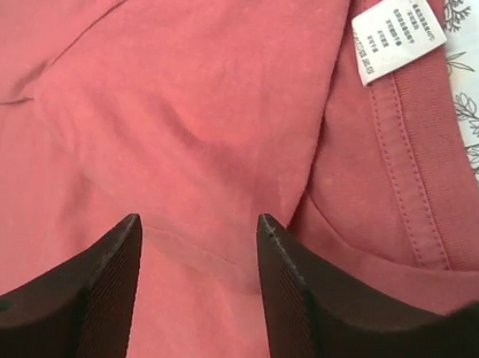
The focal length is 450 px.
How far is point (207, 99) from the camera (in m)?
0.234
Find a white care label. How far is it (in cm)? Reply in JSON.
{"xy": [400, 29], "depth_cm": 17.1}
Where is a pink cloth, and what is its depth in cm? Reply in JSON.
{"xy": [164, 77], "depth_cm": 25.2}
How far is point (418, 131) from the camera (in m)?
0.170
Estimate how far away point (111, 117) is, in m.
0.283
